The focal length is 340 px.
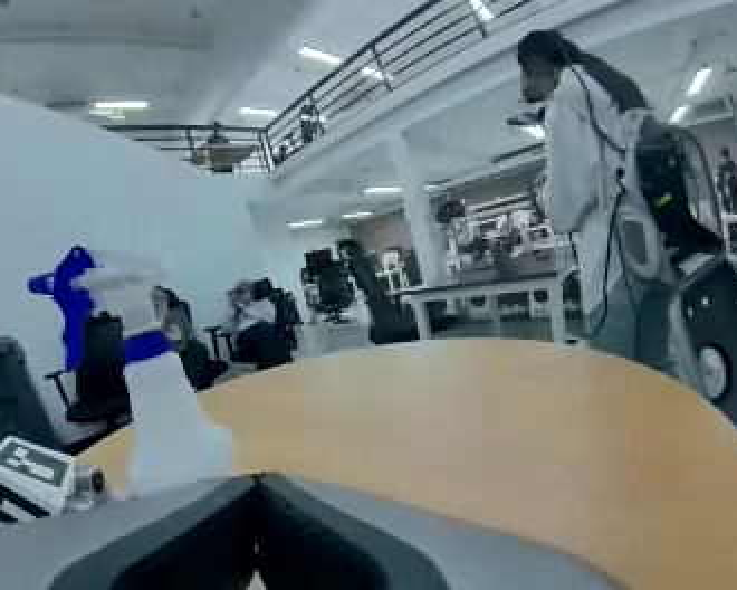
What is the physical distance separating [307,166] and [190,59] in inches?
113.99

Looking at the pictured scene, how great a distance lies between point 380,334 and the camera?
2282 mm

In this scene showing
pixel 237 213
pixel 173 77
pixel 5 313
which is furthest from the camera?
pixel 173 77

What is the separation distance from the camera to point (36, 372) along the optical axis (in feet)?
4.711

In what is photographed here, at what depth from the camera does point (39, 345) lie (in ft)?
4.847

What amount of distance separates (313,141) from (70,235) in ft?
10.360

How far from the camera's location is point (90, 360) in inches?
68.88

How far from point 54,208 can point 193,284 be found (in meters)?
1.275

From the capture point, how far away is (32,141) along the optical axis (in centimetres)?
154.4

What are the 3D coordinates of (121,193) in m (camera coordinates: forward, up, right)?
(2.151, 0.859, -1.896)

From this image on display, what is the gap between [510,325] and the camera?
3.107 meters

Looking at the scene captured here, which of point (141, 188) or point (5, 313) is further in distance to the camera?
point (141, 188)

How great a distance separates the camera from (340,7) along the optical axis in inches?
179.68

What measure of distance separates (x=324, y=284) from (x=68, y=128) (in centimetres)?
384.0

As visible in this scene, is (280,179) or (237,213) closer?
(237,213)

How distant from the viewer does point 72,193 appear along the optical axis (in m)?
1.802

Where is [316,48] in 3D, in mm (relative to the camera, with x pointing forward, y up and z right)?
(5275, 4370, -685)

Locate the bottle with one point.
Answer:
(152, 407)
